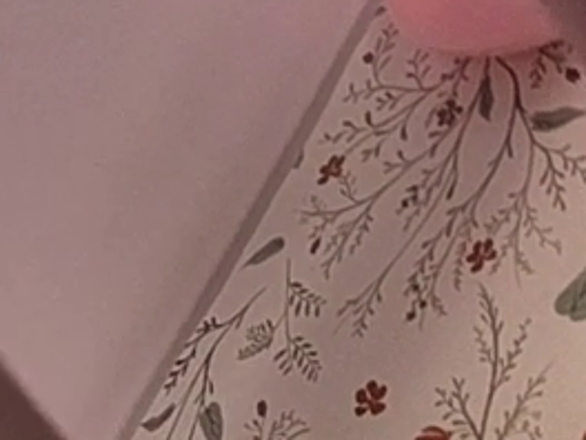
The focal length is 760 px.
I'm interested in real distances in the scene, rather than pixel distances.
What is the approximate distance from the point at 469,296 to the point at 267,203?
0.17m

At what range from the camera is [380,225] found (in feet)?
1.19

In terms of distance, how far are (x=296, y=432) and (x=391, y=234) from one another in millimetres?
100

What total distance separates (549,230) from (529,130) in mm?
55

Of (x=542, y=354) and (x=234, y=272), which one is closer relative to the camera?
(x=542, y=354)

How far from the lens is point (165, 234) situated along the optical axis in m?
0.44

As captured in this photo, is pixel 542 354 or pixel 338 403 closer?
pixel 542 354

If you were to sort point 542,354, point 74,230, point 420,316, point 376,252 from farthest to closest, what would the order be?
point 74,230 > point 376,252 > point 420,316 > point 542,354

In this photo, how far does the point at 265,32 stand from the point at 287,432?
25.0 cm

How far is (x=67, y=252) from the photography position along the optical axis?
1.330 ft

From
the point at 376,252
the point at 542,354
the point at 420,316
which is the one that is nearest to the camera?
the point at 542,354

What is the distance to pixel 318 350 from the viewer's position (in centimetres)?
34.5

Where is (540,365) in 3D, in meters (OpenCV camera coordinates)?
(0.089, 0.053, 0.261)

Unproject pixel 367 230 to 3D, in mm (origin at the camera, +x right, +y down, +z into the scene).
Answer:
(36, 5, 365)

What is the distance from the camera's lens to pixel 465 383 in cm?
28.0

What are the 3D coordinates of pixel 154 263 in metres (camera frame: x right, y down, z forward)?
(-0.080, 0.026, 0.436)

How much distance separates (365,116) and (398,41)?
54 mm

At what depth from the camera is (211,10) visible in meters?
0.44

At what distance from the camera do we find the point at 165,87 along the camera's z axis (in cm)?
42.7

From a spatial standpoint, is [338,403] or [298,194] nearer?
[338,403]

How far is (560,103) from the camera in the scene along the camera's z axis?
0.32 m

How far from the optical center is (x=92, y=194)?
1.343ft
